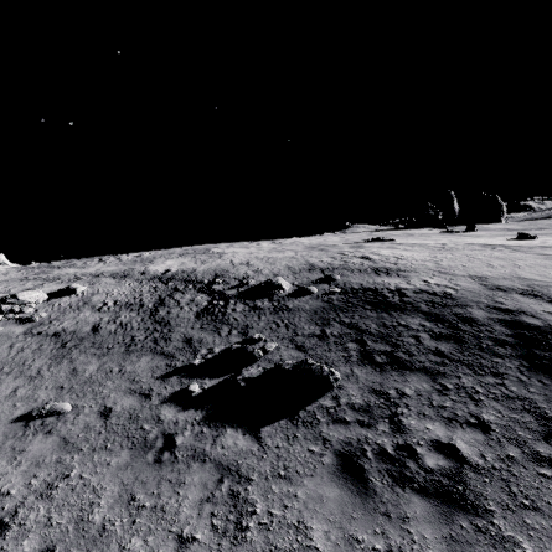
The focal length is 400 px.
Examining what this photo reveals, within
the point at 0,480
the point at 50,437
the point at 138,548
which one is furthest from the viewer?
the point at 50,437

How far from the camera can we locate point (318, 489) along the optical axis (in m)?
7.21

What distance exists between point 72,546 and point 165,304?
39.6ft

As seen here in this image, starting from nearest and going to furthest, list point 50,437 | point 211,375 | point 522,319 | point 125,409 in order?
point 50,437 → point 125,409 → point 211,375 → point 522,319

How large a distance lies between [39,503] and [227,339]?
7.24 metres

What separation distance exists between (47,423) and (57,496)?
2852mm

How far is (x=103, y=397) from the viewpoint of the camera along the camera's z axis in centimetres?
1117

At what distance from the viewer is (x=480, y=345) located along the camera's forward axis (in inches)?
452

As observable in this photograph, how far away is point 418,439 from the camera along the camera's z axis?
26.3ft

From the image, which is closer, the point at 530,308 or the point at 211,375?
the point at 211,375

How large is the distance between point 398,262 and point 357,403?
13520 mm

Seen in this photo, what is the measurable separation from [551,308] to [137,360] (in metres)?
14.0

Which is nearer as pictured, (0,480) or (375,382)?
(0,480)

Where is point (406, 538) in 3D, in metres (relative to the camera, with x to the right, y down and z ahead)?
(1.98, 4.00, 6.02)

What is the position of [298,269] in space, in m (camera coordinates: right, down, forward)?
(1.28, -0.32, 22.06)

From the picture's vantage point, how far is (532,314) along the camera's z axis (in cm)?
1291

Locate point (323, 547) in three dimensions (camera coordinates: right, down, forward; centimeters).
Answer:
(73, 415, 609)

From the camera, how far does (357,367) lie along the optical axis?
11.2 meters

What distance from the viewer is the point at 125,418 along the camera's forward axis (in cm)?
1014

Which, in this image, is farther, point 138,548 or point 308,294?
point 308,294

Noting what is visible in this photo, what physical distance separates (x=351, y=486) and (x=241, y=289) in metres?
13.3

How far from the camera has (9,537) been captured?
277 inches

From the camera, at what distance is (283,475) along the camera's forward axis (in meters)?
7.67
